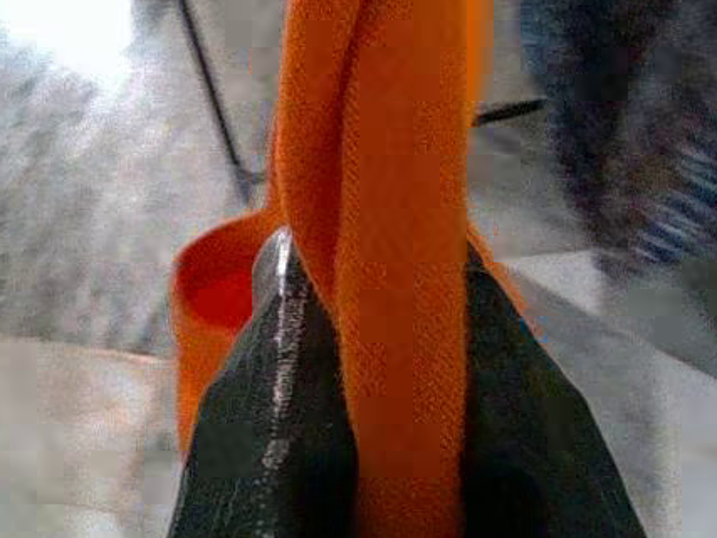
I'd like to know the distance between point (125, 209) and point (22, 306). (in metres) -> roughly 0.223 metres
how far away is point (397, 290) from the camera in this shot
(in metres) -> roughly 0.057 metres
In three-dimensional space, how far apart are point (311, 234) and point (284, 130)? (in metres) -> roughly 0.010 metres
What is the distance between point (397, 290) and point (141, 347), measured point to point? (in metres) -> roughly 0.956 metres
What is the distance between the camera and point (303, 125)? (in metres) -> roughly 0.060 metres
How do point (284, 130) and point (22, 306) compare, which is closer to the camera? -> point (284, 130)
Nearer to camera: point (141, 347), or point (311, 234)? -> point (311, 234)
